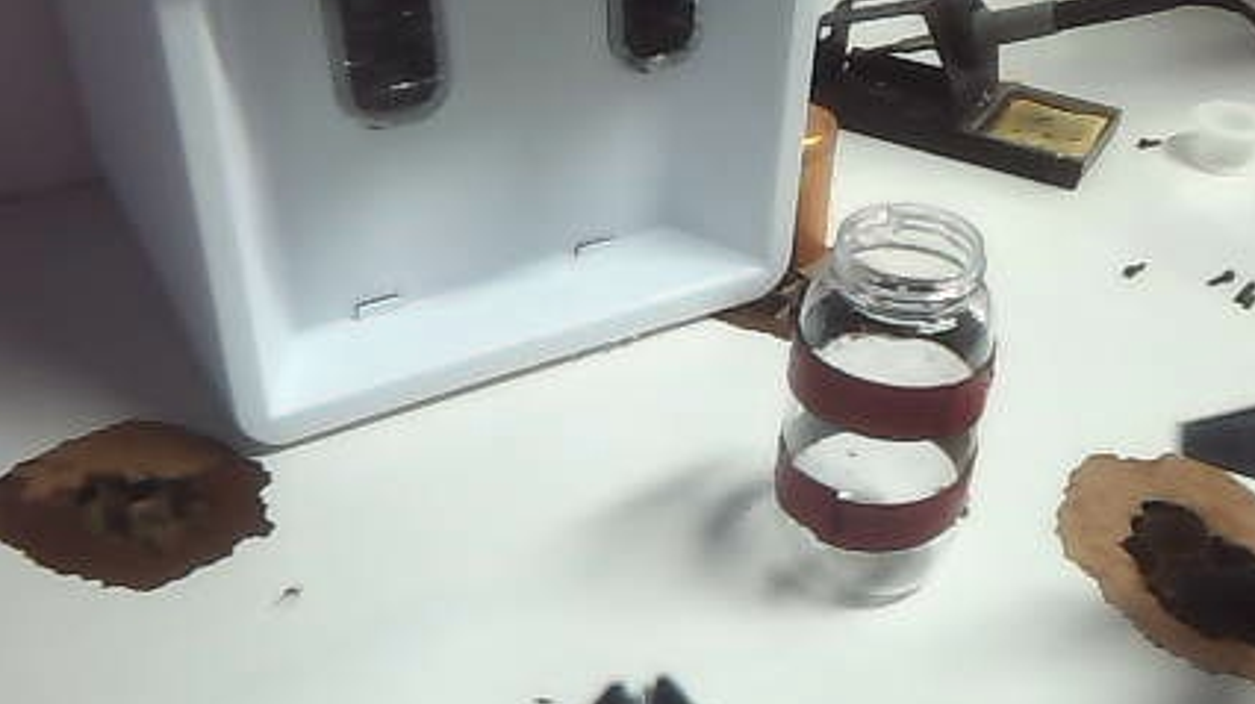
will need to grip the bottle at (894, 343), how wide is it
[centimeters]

6.0

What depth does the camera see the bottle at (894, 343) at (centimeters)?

40.3

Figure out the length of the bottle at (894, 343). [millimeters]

135

